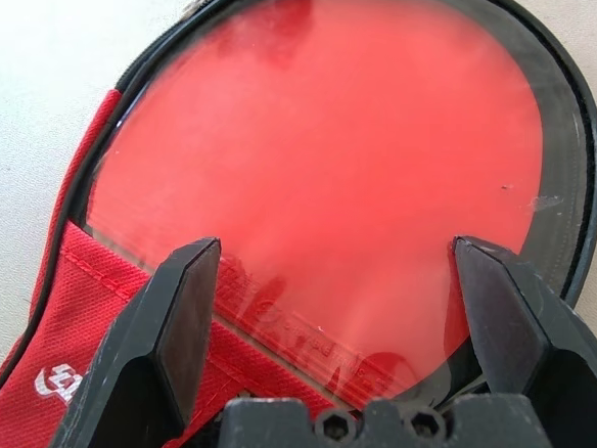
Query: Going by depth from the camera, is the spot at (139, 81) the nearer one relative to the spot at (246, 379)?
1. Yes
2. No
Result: 2. No
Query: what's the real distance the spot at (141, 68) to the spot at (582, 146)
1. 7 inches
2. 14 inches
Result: 1. 7 inches
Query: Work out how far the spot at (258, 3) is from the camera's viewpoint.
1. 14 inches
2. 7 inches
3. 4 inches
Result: 2. 7 inches
